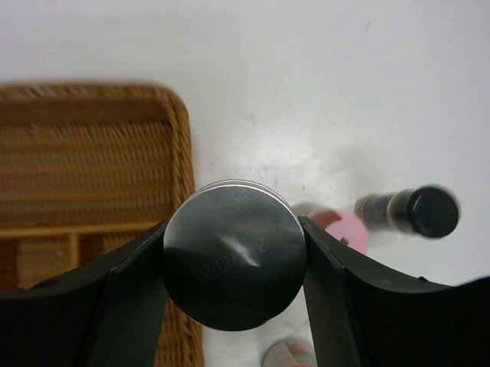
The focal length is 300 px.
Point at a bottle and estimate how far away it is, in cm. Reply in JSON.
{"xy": [426, 210], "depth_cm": 22.6}
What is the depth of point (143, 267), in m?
0.102
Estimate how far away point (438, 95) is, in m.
0.345
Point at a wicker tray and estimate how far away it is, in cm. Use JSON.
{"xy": [96, 167], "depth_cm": 31.1}
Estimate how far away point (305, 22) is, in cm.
34.6
